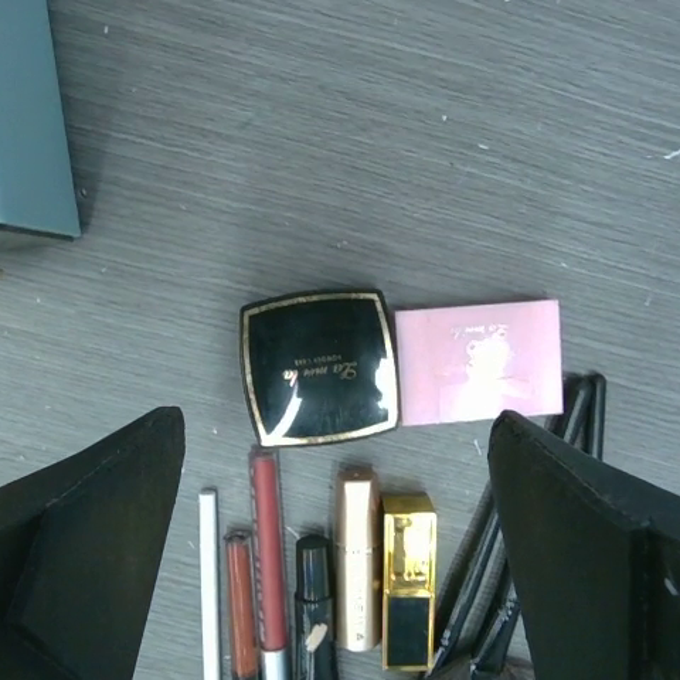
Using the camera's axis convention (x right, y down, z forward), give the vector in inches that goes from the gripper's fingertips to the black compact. [-0.3, -0.5, 4.4]
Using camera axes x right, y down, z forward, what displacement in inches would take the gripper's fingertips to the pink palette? [2.5, -0.6, 4.8]
